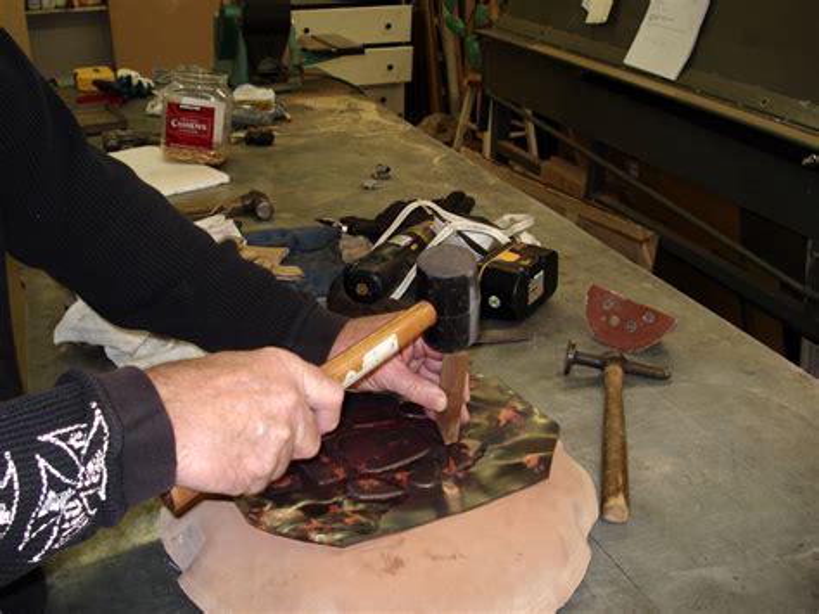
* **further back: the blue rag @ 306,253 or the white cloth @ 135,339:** the blue rag
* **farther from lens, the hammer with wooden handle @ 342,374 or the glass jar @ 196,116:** the glass jar
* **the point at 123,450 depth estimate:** 1.00 m
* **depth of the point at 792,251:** 2.25 m
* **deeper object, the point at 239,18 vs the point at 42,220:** the point at 239,18
